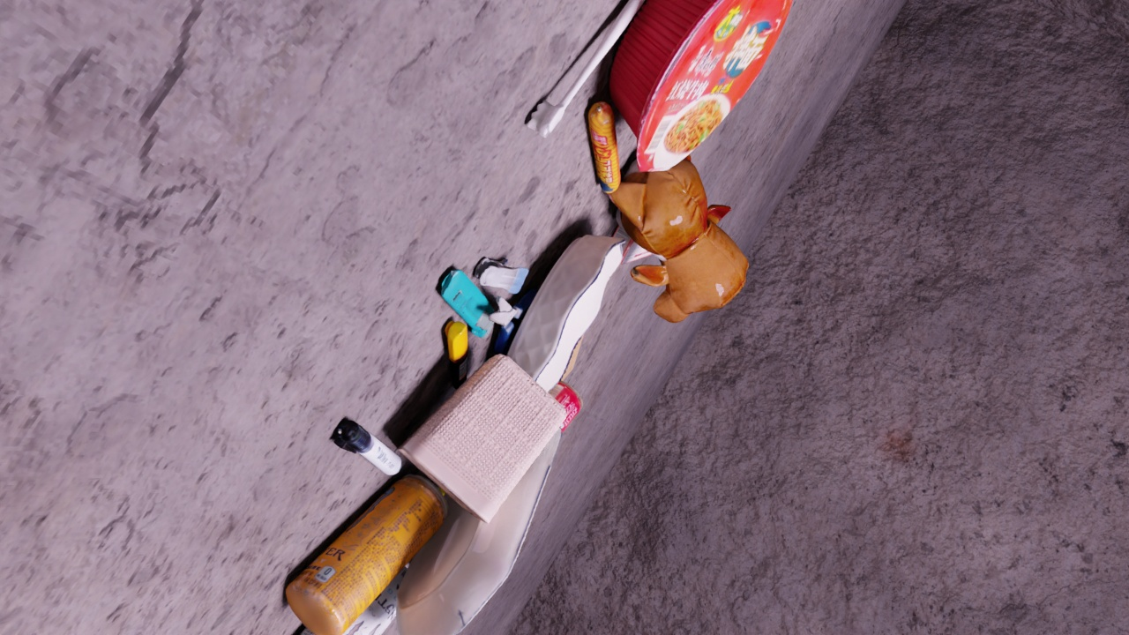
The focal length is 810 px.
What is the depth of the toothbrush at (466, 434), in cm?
82.4
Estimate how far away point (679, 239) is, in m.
0.81
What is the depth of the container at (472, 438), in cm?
67.4
